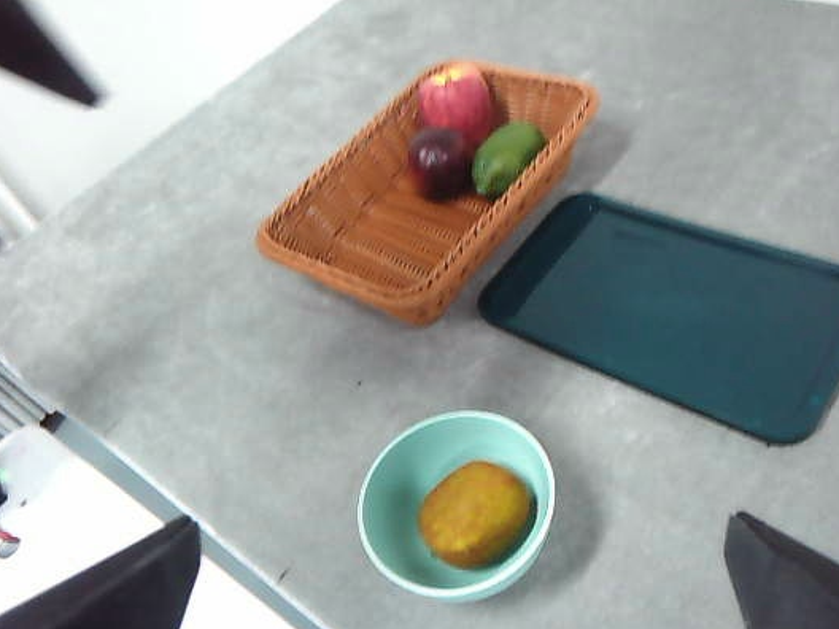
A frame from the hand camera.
Seen from the wrist camera, the dark green tray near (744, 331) is offset from the fingertips by 8.0 in right.
The axial distance from the jaws to the dark green tray is 15.2 in.
